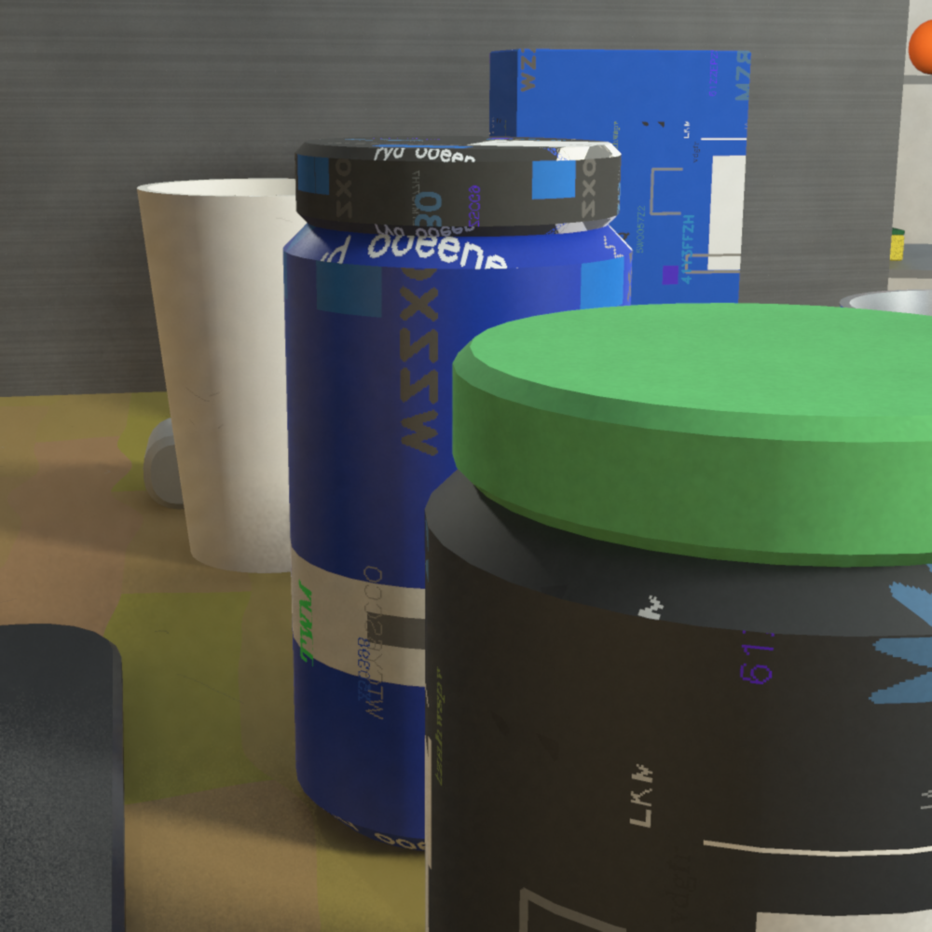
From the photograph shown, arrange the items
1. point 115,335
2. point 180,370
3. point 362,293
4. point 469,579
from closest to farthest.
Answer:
point 469,579 → point 362,293 → point 180,370 → point 115,335

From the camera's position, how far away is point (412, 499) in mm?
269

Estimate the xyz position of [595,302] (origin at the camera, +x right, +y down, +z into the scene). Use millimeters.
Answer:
(23, -30, 271)

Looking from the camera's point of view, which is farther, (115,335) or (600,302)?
(115,335)

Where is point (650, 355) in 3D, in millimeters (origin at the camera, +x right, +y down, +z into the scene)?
(21, -13, 171)

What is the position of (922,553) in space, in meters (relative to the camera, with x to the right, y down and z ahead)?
(0.044, 0.008, 0.143)

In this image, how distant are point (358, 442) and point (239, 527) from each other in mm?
189

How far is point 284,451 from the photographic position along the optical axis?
0.444 m

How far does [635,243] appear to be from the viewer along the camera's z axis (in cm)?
63.5

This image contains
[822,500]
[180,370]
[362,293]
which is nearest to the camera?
[822,500]

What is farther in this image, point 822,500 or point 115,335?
point 115,335

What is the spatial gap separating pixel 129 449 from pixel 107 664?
257mm

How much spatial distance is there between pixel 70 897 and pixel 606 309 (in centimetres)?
14.0

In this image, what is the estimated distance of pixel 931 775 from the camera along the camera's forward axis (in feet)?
0.476

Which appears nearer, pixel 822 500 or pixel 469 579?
pixel 822 500

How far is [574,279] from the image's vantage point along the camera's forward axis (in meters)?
0.266

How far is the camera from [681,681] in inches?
5.71

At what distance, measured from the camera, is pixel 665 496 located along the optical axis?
145 millimetres

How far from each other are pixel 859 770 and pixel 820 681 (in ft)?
0.033

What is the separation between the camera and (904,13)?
84.9 centimetres

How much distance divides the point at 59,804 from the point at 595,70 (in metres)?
0.417

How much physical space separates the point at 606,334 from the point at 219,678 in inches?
8.64

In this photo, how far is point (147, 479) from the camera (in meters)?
0.517
